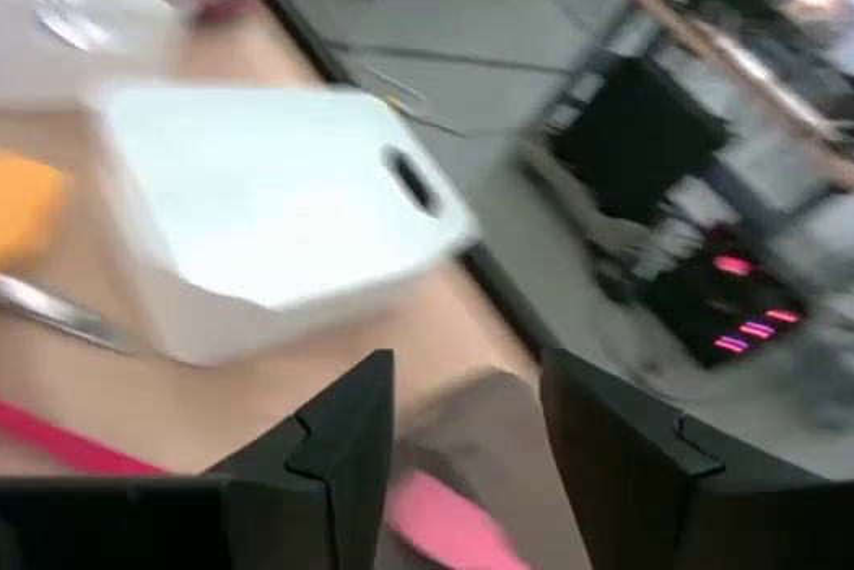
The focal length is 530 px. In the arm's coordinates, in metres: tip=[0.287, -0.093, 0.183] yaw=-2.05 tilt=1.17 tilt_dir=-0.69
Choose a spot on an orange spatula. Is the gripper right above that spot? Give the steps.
Orange spatula: at (7, 194)
Where the gripper would land: below the image
Error right in the image ≈ -0.169 m
Error up in the image ≈ 0.154 m
Image right, in the arm's axes = (cos(yaw), sin(yaw)) = (cos(-2.05), sin(-2.05)) = (-0.461, -0.887)
Image up, in the arm's axes = (-sin(yaw), cos(yaw)) = (0.887, -0.461)
Move = error right × image right + error up × image up = -0.169 × (-0.461, -0.887) + 0.154 × (0.887, -0.461) = (0.215, 0.079) m
Goal = tip + move = (0.287, -0.093) + (0.215, 0.079) = (0.502, -0.014) m
Length of the move = √(0.215² + 0.079²) = 0.229 m
Lined up (within 0.02 m)? 0.229 ≥ 0.02, so no
